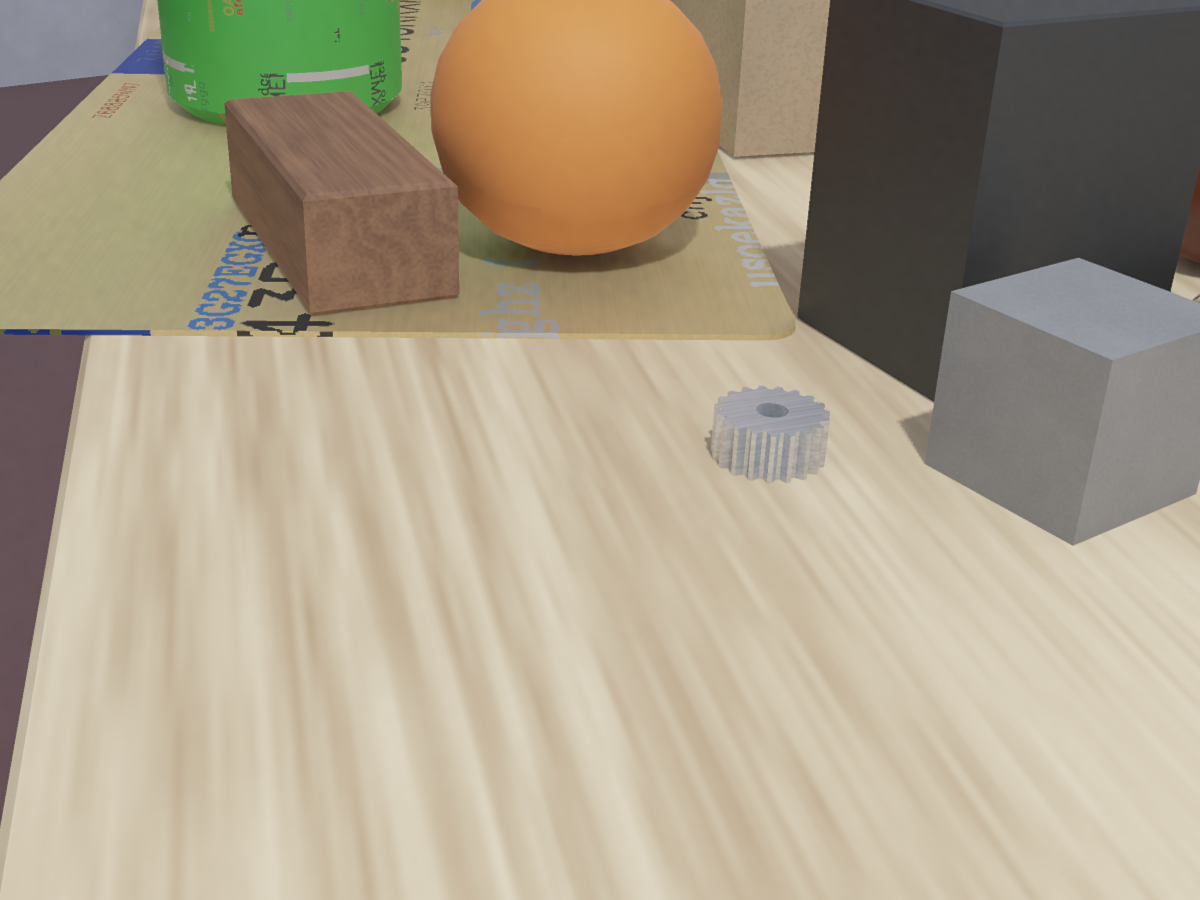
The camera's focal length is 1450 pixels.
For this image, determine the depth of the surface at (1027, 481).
That's 28.7 centimetres.
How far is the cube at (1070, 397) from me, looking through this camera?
27.3 centimetres.
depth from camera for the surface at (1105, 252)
33.8 centimetres.
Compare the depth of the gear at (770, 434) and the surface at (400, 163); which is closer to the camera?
The gear at (770, 434) is closest.
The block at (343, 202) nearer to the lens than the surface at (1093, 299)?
nope
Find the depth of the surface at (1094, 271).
The camera is 30.5 centimetres from the surface at (1094, 271).
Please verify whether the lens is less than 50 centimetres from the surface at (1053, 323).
yep
